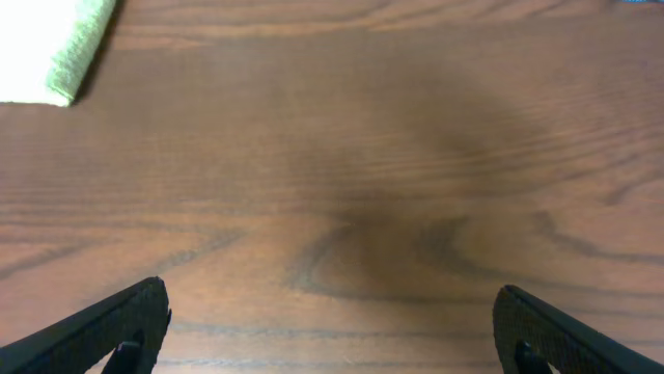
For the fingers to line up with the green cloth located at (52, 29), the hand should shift 9.6 in left.
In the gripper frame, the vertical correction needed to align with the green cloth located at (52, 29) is 2.9 in up.
